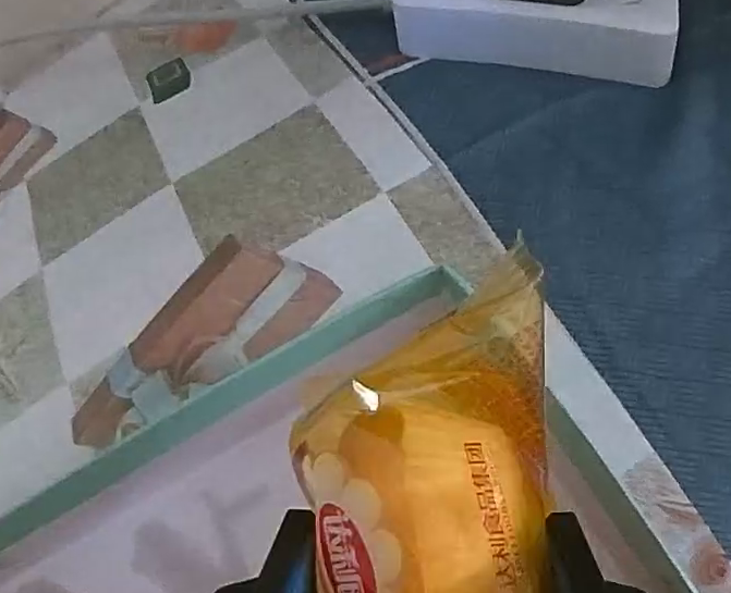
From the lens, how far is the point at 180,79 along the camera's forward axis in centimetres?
29.6

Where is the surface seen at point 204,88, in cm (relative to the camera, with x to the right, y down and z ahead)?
(-7.4, -9.5, 28.8)

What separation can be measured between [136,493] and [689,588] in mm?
160

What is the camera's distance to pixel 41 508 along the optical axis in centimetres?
17.8

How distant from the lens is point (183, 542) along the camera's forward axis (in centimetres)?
18.8

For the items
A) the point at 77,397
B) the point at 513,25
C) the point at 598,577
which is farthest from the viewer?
the point at 513,25

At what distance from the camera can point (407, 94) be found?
0.26m

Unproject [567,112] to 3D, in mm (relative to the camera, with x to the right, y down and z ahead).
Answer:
(75, -71, 241)

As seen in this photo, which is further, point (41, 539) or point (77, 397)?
point (77, 397)

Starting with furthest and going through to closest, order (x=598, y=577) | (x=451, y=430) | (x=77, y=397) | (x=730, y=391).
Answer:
1. (x=77, y=397)
2. (x=730, y=391)
3. (x=451, y=430)
4. (x=598, y=577)

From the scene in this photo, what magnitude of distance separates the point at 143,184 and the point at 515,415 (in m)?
0.21

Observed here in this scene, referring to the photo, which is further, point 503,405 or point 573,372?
point 573,372

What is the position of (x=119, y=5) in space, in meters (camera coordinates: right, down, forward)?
(-0.138, -0.163, 0.331)

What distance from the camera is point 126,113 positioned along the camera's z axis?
0.29 m

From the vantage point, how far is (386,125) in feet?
0.82

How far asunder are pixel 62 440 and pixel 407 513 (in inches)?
6.28

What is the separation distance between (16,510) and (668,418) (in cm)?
19.5

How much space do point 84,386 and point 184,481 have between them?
5.7 cm

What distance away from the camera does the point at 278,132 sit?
0.26m

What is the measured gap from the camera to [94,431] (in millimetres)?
214

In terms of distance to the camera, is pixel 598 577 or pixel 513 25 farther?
pixel 513 25

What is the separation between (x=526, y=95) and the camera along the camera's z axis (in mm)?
249

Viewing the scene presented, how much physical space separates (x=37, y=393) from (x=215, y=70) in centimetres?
16.3
